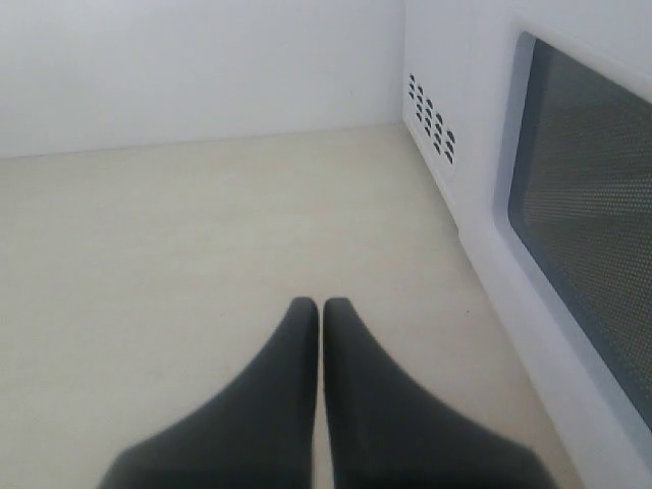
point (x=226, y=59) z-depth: 60.1 cm
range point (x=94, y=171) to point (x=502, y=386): 52.0 cm
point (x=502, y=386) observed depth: 32.0 cm
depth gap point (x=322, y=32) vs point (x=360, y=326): 49.2 cm
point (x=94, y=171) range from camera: 61.7 cm
